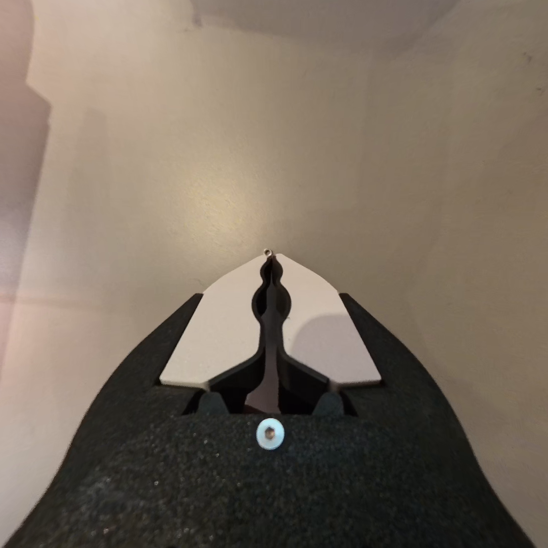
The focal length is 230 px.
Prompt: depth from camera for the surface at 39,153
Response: ~153 mm.

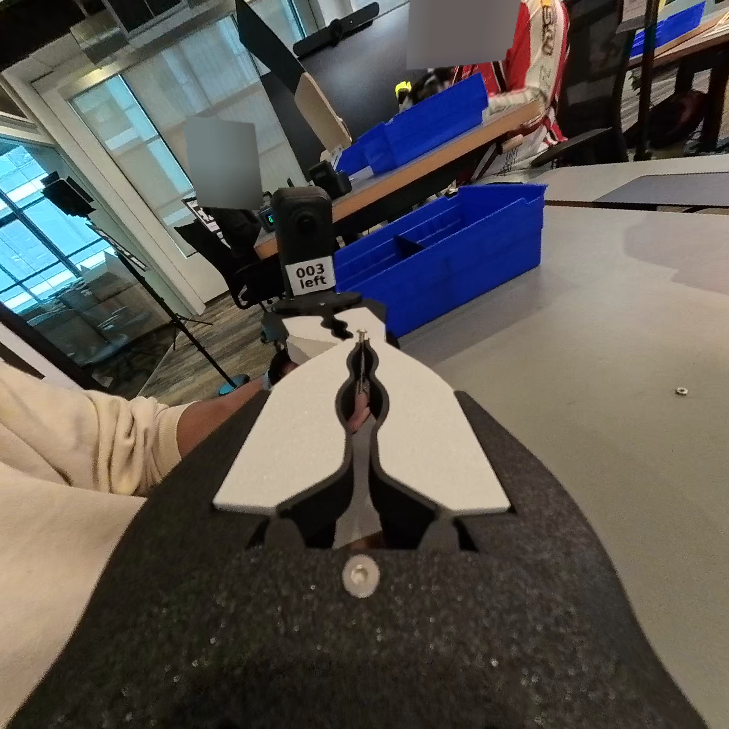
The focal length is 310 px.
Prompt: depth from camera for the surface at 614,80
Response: ~1041 mm.

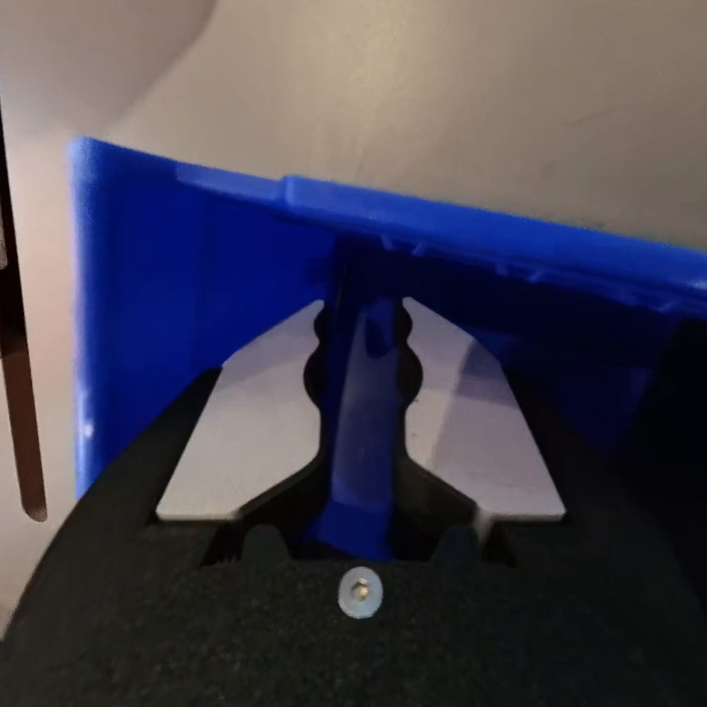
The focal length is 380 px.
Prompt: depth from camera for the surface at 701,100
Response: ~109 mm.

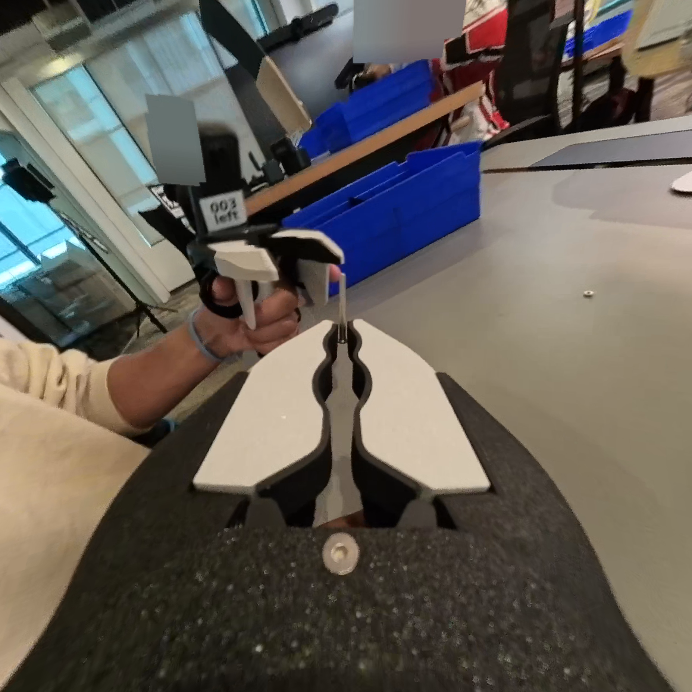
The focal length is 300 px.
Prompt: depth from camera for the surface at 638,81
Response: ~2020 mm.

